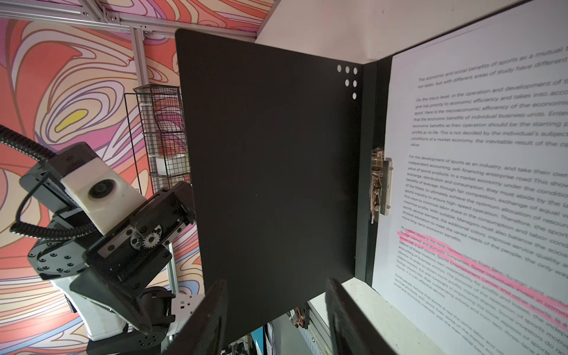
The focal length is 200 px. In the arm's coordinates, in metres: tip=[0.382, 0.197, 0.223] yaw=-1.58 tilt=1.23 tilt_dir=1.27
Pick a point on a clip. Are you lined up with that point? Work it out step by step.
Clip: at (381, 184)
Going straight down, the gripper lands at: (502, 221)
Error right in the picture ~ -0.119 m
Error up in the picture ~ 0.003 m
Picture right, in the arm's axes = (cos(yaw), sin(yaw)) = (cos(-1.58), sin(-1.58)) = (-0.009, -1.000)
Picture up, in the arm's axes = (-sin(yaw), cos(yaw)) = (1.000, -0.009)
Move = error right * picture right + error up * picture up = -0.119 * (-0.009, -1.000) + 0.003 * (1.000, -0.009) = (0.004, 0.119) m
Goal = tip + move = (0.382, 0.197) + (0.004, 0.119) = (0.386, 0.316) m
Distance to move = sqrt(0.004**2 + 0.119**2) = 0.119 m
Lined up (within 0.02 m)? 0.119 >= 0.02, so no
